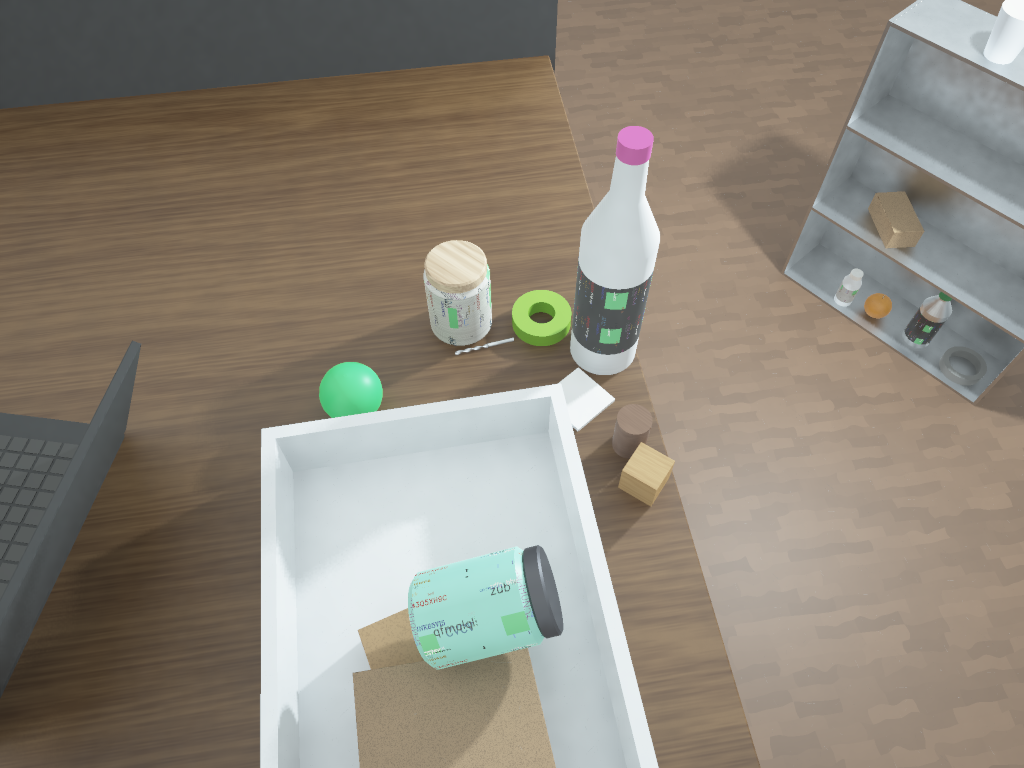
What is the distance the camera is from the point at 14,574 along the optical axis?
0.56m

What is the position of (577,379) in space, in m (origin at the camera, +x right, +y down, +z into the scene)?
(0.074, -0.005, 0.871)

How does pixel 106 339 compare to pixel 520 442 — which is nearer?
pixel 520 442

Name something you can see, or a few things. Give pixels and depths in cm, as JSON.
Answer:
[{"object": "cube", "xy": [646, 474], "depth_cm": 76.7}, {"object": "cylinder", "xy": [631, 429], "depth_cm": 78.0}]

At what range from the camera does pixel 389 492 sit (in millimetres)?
798

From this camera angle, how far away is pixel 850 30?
2.75m

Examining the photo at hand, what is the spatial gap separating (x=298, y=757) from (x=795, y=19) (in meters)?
2.94

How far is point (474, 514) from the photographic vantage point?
2.571 ft

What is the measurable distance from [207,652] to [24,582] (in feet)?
0.62

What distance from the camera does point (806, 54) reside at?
2669 millimetres

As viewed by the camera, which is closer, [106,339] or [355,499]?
[355,499]

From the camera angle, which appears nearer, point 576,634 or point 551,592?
point 551,592

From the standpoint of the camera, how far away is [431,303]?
0.85 m

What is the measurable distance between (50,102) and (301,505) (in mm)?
806

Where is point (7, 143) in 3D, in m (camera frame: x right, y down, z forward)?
(-0.721, -0.344, 1.105)

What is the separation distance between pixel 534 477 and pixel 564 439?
0.254ft

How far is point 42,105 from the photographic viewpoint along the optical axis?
3.779 feet

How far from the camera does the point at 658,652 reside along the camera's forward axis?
0.71m
